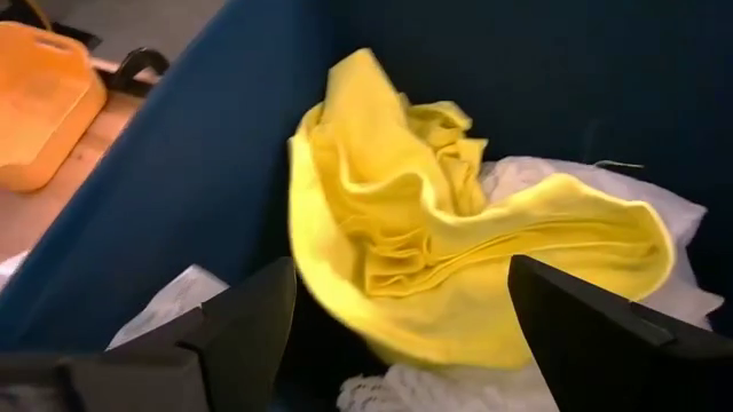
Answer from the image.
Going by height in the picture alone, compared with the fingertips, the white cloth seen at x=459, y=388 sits lower.
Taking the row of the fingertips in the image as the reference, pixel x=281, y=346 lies below it.
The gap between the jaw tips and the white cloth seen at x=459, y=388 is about 15.6 centimeters.
